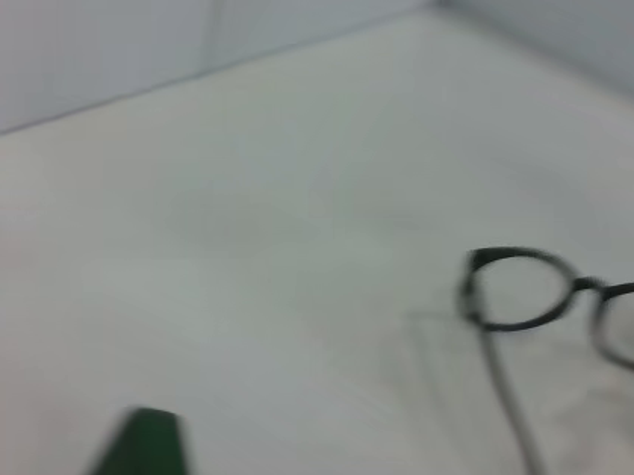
Of the two, the spot at pixel <513, 106> and the spot at pixel <18, 259>, which is closest to the camera? Answer in a sentence.
Answer: In the depth comparison of the spot at pixel <513, 106> and the spot at pixel <18, 259>, the closer one is the spot at pixel <18, 259>.
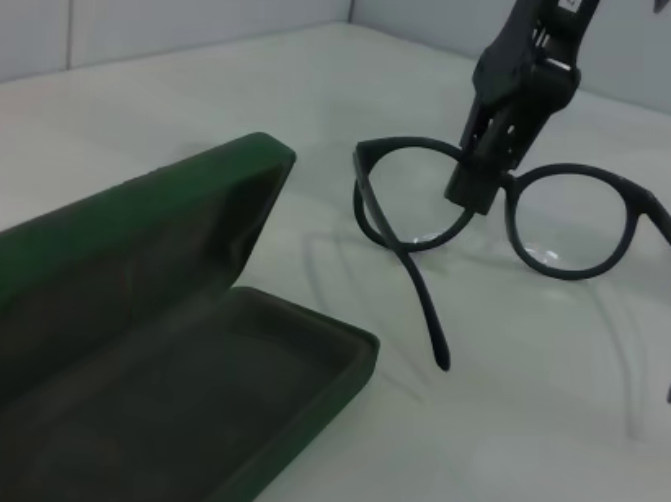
Of the two, the case at <136, 388> and the spot at pixel <284, 303>, which is closest to the camera? Answer in a sentence.
Answer: In the depth comparison of the case at <136, 388> and the spot at pixel <284, 303>, the closer one is the case at <136, 388>.
